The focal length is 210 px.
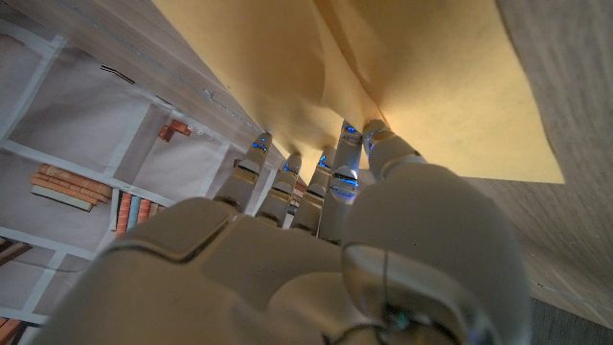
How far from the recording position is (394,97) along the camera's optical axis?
11.9 cm

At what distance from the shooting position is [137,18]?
0.282 meters

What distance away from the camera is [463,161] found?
145 millimetres

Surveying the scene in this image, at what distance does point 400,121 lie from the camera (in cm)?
13.3

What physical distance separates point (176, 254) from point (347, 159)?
0.298 feet

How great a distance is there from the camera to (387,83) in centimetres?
11.2

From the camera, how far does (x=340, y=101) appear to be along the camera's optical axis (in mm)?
119

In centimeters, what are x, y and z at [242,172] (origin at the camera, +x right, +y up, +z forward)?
(-3.7, 0.4, 11.8)

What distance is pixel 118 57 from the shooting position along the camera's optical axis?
0.429 metres

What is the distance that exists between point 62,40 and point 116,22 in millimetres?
214

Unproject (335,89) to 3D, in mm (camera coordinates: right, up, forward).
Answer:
(14, 45, 114)

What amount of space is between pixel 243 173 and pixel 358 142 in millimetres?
68

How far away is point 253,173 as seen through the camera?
0.398 feet

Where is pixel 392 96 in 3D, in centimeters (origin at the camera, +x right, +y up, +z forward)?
(4.6, 4.3, 11.9)

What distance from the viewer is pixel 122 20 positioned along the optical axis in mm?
310
